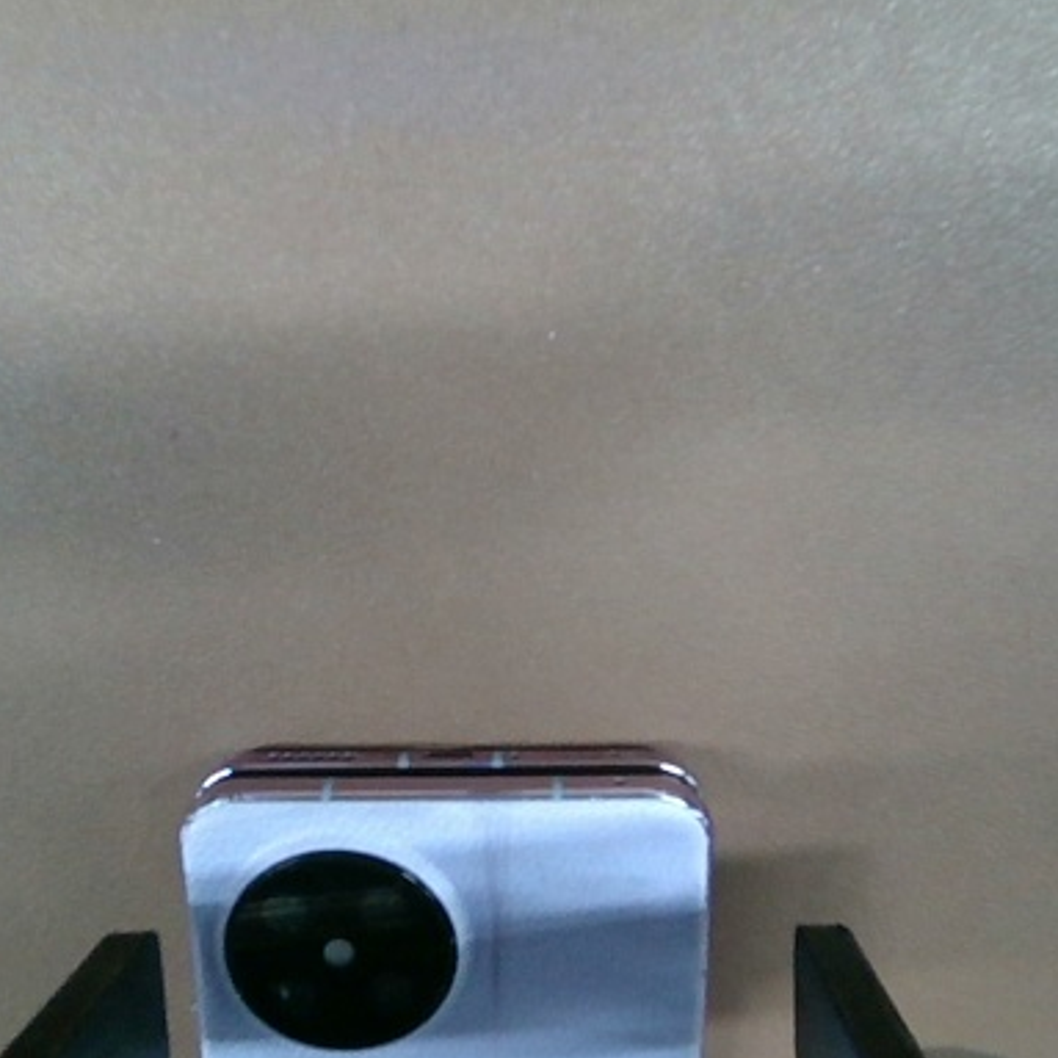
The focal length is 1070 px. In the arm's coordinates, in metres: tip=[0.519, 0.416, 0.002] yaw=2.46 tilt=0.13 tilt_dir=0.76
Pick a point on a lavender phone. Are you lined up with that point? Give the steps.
Lavender phone: pixel (448, 995)
Going straight down, the gripper lands at: (480, 946)
Gap right in the image ≈ -0.003 m
Gap up in the image ≈ 0.002 m
Image right, in the arm's axes = (cos(yaw), sin(yaw)) = (cos(2.46), sin(2.46)) = (-0.777, 0.630)
Image up, in the arm's axes = (-sin(yaw), cos(yaw)) = (-0.630, -0.777)
Move = gap right * image right + gap up * image up = -0.003 * (-0.777, 0.630) + 0.002 * (-0.630, -0.777) = (0.001, -0.003) m
Target = tip + move = (0.519, 0.416) + (0.001, -0.003) = (0.520, 0.413) m
Distance to move = sqrt(0.001^2 + (-0.003)^2) = 0.003 m
Lined up (within 0.02 m)? 0.003 < 0.02, so yes
